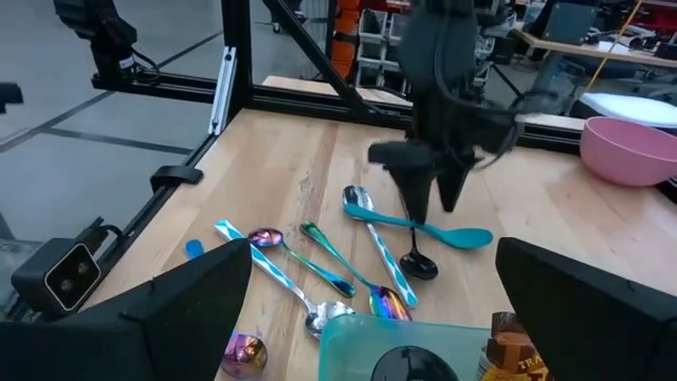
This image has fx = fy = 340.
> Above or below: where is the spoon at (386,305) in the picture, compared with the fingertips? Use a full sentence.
In the picture, the spoon at (386,305) is below the fingertips.
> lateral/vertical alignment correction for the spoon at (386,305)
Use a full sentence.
The sideways and vertical offset from the gripper's axis to the spoon at (386,305) is 3 cm right and 15 cm down.
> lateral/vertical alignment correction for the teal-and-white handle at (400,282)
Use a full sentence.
The sideways and vertical offset from the gripper's axis to the teal-and-white handle at (400,282) is 5 cm right and 15 cm down.
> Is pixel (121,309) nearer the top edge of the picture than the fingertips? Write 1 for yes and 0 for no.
0.
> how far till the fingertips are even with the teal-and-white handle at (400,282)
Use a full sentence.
Counting only the direction the gripper points, the teal-and-white handle at (400,282) is ahead of the jaw tips by 19 cm.
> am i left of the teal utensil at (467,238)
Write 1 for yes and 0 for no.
1
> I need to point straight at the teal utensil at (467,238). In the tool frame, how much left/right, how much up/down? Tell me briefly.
It's 14 cm right and 14 cm down.
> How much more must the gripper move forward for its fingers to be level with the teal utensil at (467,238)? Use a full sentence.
To be level with the teal utensil at (467,238), the gripper must still advance 27 cm.
